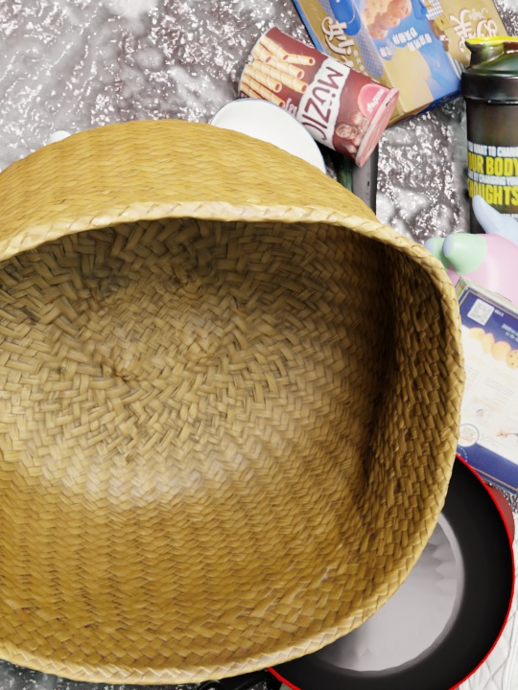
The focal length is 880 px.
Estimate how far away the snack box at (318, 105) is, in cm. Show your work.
Opposite edges: (246, 60), (383, 130)
Actual size ≈ 13.1 cm
Size in pixels = sqrt((383 - 246)^2 + (130 - 60)^2) = 154 px
Depth = focal length * actual size / size in pixels = 880 * 13.1 / 154 = 74.9 cm
